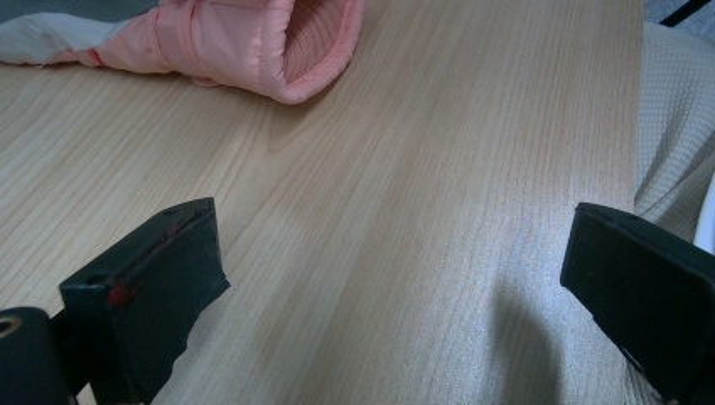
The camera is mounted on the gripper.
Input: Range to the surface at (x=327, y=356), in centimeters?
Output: 10.4 centimeters.
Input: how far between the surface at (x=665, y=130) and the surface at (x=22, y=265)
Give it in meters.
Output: 0.252 meters.
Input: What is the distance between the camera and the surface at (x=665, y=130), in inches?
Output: 6.1 inches.
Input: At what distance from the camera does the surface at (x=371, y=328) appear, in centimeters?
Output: 10.7 centimeters.
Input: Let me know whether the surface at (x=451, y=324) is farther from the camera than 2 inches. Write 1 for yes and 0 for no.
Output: 1
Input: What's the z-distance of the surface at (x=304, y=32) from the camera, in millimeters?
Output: 165 millimeters.
